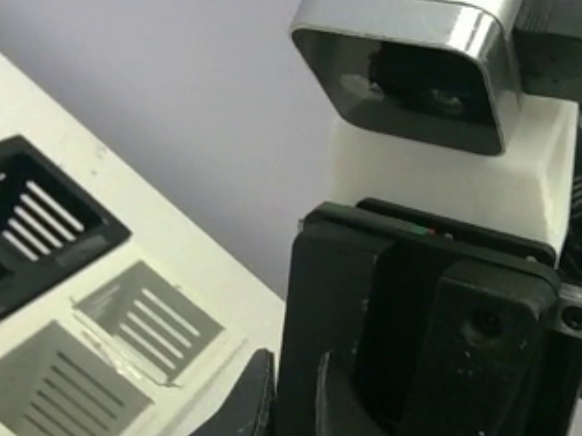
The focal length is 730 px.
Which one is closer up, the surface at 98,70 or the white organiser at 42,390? It's the white organiser at 42,390.
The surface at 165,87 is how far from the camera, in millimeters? 807 mm.
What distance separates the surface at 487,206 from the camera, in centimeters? Roughly 16.1 cm.
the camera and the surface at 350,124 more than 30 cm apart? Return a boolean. false
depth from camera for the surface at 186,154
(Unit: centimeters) The surface at 186,154 sits about 82.0 cm away.
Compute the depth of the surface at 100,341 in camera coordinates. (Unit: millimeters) Maybe 428 mm.
